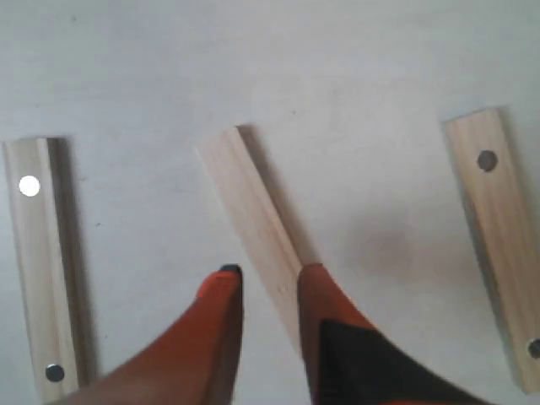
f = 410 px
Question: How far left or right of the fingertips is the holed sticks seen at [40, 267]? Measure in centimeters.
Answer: left 8.6 centimeters

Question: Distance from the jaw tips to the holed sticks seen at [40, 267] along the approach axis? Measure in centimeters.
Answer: roughly 3.4 centimeters

